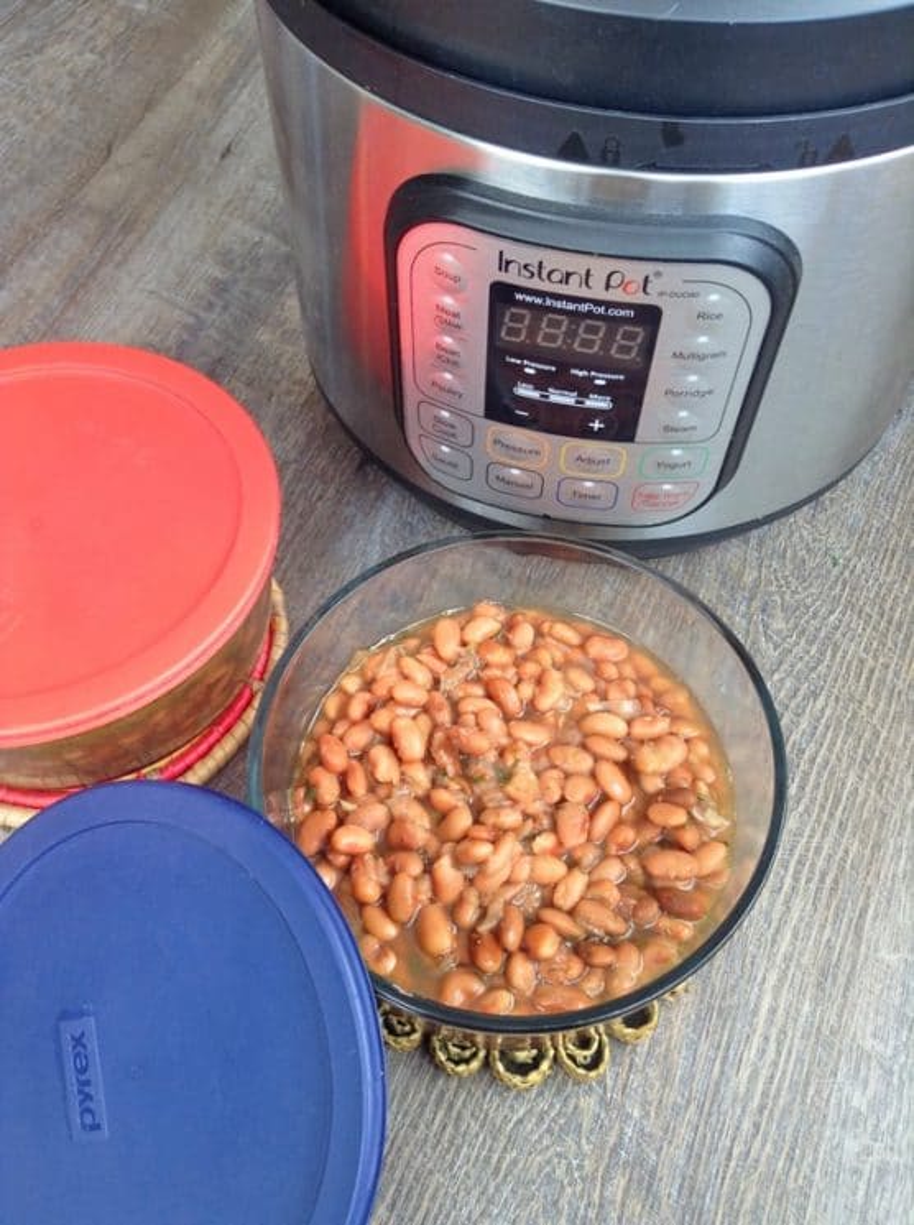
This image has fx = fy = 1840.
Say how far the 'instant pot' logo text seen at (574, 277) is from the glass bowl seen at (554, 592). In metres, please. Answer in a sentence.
From the 'instant pot' logo text seen at (574, 277) to the glass bowl seen at (554, 592) it is 0.176 m.
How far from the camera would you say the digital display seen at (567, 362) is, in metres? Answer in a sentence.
The digital display seen at (567, 362) has a depth from the camera of 0.684 m.
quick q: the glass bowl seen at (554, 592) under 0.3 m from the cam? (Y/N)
N.
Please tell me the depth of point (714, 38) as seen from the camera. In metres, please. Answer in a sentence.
The camera's distance to point (714, 38) comes out to 0.578 m.
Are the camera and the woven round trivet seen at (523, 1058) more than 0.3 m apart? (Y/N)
Y.
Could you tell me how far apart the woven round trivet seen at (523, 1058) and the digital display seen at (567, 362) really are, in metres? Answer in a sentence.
From the woven round trivet seen at (523, 1058) to the digital display seen at (567, 362) it is 0.260 m.
